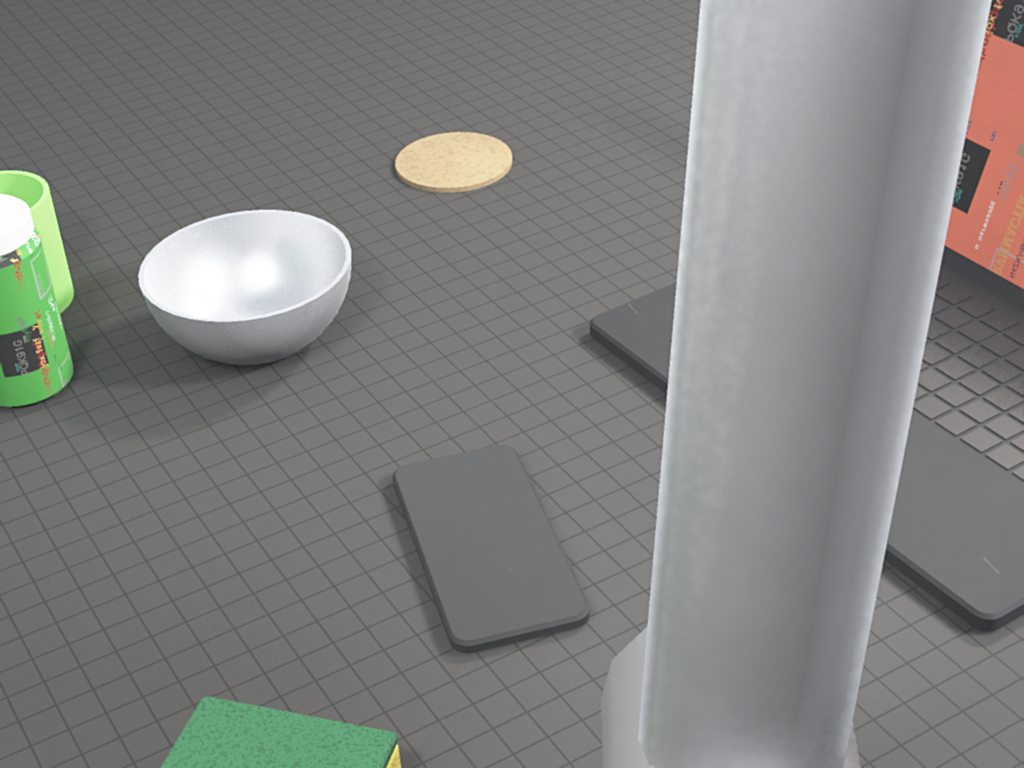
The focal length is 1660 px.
depth from camera for the spot at 605,86
I need it in meters. Answer in JSON.
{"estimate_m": 1.335}
Camera-to-phone at 488,549 range? I need it in meters. Answer in JSON.
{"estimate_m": 0.874}
distance camera the coaster at 453,162
I need it in meters. Answer in JSON.
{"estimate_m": 1.235}
Based on this photo, what's the distance between the bowl at 248,284 and the spot at 605,86? I need it in meters. Answer in JSON.
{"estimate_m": 0.388}
What distance separates the bowl at 248,284 from the camera? I need it in meters. Answer in JSON.
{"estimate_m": 1.092}
How far is it from the coaster at 453,162 over to the phone at 488,549? I need it in meters. Answer in JSON.
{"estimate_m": 0.441}
